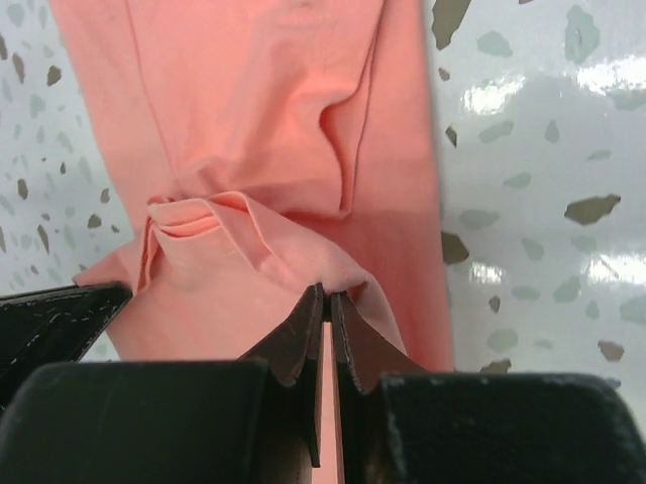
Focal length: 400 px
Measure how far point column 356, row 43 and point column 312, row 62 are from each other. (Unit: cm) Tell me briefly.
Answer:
As the crow flies, point column 356, row 43 to point column 312, row 62 is 2 centimetres.
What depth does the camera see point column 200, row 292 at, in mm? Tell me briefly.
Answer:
Relative to the camera, point column 200, row 292 sits at a depth of 248 millimetres.
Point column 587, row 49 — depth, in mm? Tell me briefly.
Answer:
The distance from the camera to point column 587, row 49 is 148 millimetres.
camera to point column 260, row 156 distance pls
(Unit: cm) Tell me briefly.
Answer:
In this image, the depth of point column 260, row 156 is roughly 21 centimetres.
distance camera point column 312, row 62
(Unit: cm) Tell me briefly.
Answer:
The depth of point column 312, row 62 is 18 centimetres.
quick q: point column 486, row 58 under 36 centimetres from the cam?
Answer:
Yes
